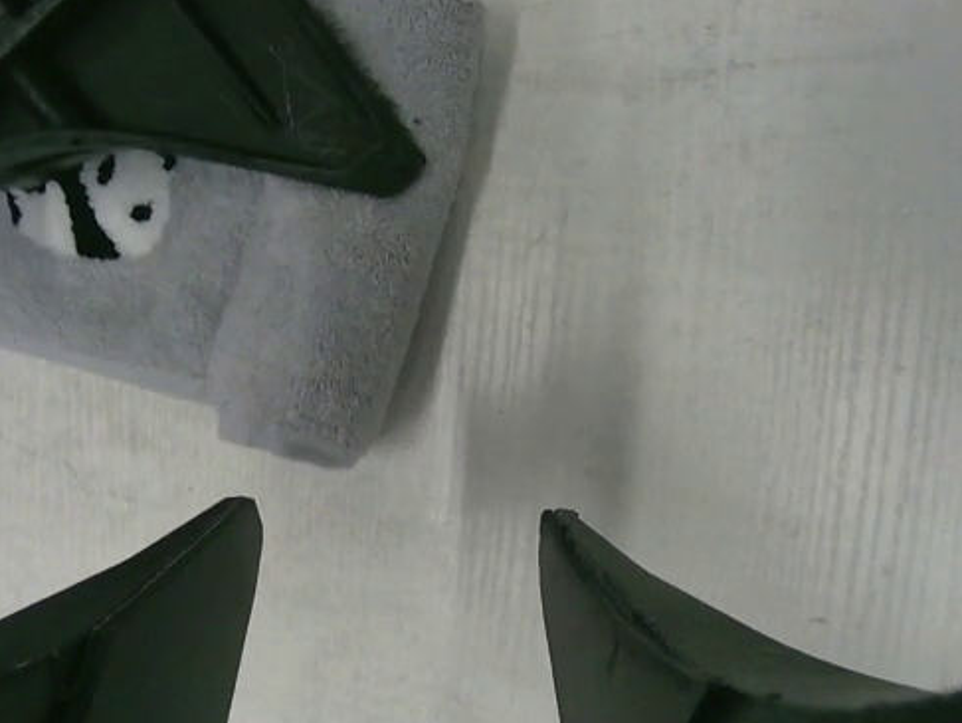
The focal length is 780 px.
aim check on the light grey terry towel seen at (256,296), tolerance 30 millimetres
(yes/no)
No
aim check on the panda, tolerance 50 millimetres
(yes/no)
No
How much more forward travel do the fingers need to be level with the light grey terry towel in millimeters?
86 millimetres
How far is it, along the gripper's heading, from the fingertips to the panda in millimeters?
142 millimetres
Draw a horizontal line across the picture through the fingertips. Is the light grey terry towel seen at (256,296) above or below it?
Above
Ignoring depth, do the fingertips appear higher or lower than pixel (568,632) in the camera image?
Higher
